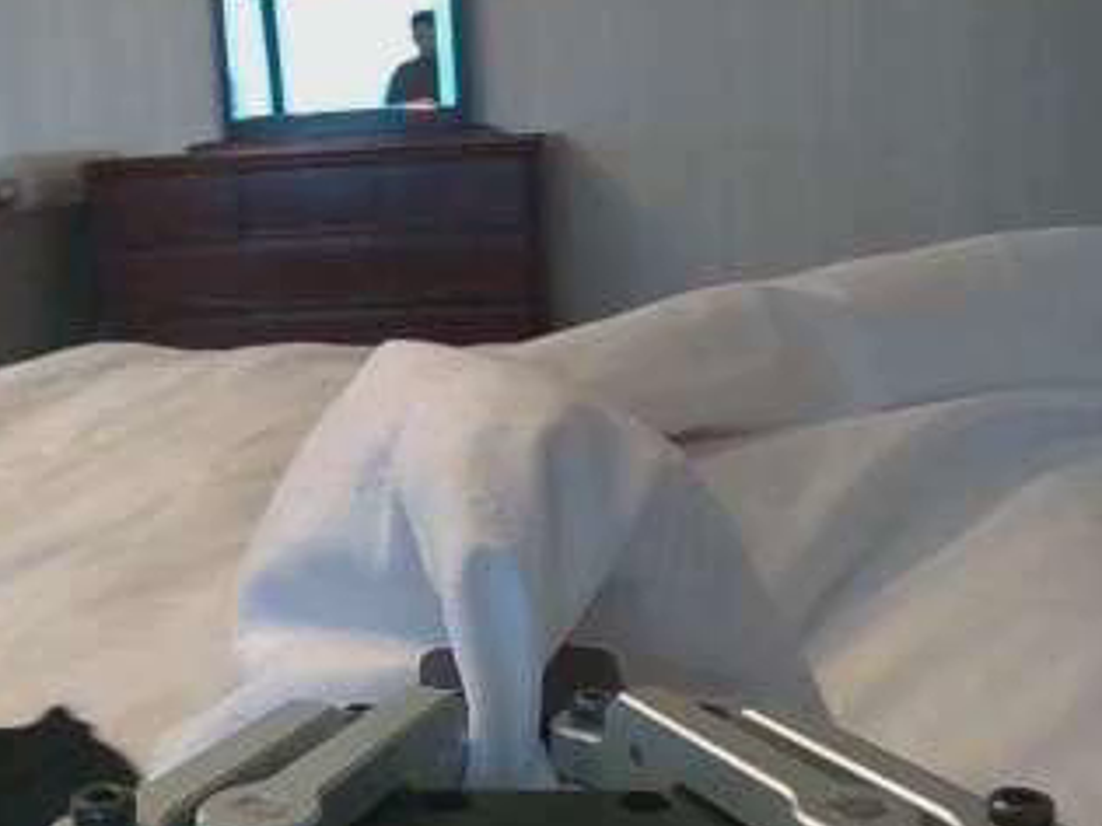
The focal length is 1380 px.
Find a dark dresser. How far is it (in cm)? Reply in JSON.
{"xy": [246, 243], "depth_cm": 340.5}
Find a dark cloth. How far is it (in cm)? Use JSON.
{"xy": [411, 82], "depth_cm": 373.3}
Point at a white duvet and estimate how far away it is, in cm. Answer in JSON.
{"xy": [1002, 530], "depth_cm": 60.0}
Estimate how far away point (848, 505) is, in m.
0.593
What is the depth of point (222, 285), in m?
3.433
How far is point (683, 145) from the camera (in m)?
3.681
